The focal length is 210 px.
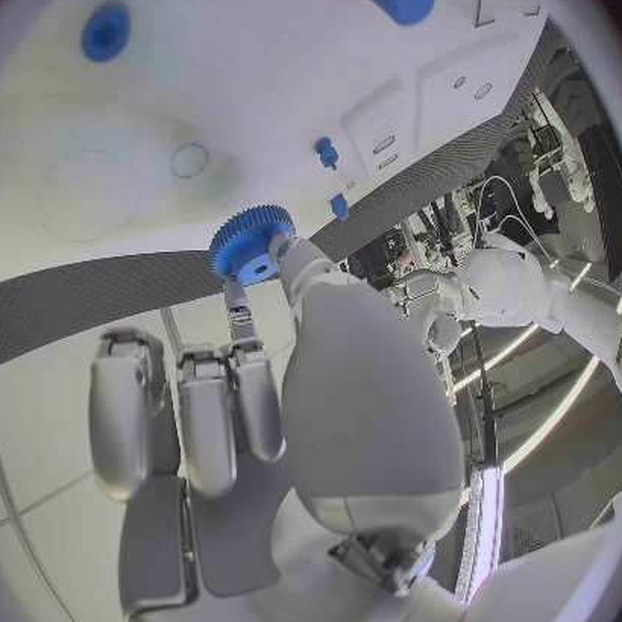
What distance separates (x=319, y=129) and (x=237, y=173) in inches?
2.65

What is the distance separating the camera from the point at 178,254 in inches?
7.29

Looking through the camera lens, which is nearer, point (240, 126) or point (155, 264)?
point (240, 126)

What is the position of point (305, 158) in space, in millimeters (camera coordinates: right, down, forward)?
(-3, -105, 159)

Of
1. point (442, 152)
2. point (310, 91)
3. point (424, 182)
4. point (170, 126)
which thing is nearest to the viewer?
point (170, 126)

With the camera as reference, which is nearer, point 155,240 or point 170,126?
point 170,126

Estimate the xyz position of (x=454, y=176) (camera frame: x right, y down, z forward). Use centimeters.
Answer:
(34.9, -25.9, 39.2)

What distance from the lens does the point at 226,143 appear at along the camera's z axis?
0.105 meters

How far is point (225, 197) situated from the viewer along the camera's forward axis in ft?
0.493

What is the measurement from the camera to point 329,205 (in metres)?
0.274

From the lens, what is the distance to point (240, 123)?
0.098m

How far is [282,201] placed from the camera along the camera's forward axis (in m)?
0.202

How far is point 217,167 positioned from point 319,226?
22.5cm

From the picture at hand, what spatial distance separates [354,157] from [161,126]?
17.3cm

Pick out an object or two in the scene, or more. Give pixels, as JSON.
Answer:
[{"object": "wheel", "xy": [252, 245]}]

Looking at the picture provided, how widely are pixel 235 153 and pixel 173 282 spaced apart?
0.176 metres

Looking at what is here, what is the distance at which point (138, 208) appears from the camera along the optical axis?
0.100 meters

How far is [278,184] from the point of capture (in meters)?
0.174
